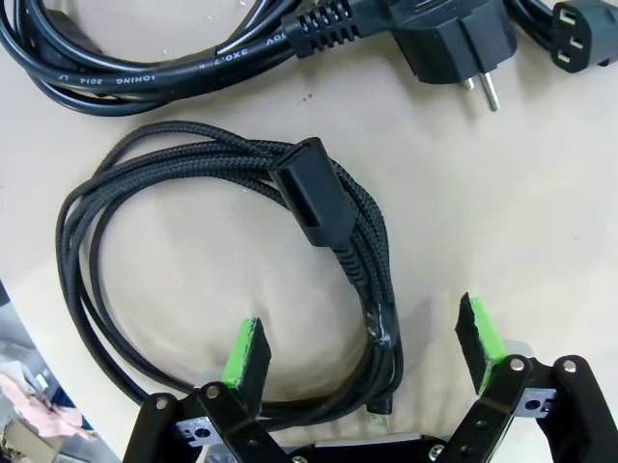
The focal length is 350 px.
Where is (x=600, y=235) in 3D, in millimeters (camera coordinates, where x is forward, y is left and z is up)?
(131, -143, 1)

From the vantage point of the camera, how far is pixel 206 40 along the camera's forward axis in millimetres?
112

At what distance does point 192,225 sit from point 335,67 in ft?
0.280

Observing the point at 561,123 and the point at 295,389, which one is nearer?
the point at 561,123

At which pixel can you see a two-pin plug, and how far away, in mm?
(454,43), 80 mm

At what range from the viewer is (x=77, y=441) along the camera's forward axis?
2.119 metres

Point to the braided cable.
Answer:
(192, 163)

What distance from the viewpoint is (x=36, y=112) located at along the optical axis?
12.4cm

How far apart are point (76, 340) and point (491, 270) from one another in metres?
0.239

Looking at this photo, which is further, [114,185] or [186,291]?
[186,291]

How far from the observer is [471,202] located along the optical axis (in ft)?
0.428

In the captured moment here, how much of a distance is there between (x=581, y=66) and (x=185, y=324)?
19.7 cm

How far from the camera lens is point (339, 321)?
15.8 cm

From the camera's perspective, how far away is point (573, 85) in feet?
0.346

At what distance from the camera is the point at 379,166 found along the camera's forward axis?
12.8cm

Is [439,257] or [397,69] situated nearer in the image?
[397,69]

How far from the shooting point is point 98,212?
13.5 centimetres

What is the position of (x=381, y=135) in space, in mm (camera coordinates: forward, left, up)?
(123, -26, 37)

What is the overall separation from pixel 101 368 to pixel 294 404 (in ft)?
0.369
